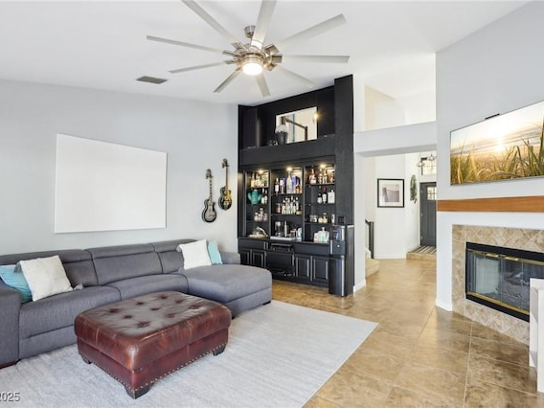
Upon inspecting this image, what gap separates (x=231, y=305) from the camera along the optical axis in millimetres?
3684

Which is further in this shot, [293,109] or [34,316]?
[293,109]

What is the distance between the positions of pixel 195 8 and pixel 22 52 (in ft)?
7.24

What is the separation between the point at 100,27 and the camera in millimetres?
2819

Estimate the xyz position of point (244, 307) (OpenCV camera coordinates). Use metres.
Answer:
(-0.35, 1.33, 3.84)

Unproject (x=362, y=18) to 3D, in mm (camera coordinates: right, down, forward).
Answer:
(931, -1905, 3085)

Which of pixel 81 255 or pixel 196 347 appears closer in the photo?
pixel 196 347

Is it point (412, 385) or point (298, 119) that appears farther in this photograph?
point (298, 119)

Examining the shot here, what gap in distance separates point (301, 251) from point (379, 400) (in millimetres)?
3162

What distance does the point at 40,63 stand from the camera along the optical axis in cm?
330

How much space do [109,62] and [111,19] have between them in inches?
35.4

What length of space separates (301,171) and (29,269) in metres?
4.16

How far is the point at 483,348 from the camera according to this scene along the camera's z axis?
292 centimetres

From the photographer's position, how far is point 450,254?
3.98m

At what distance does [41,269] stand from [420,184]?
936 cm

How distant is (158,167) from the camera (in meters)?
4.89

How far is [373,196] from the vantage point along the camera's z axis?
25.2ft

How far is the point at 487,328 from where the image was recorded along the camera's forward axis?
134 inches

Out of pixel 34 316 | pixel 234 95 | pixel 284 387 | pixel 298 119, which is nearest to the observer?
pixel 284 387

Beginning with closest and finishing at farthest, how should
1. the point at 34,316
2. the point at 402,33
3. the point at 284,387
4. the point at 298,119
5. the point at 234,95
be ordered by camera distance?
the point at 284,387
the point at 34,316
the point at 402,33
the point at 234,95
the point at 298,119

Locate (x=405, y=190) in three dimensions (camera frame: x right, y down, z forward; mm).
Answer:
(3587, -373, 8053)

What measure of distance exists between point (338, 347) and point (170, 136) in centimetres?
408

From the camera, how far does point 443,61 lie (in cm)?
400
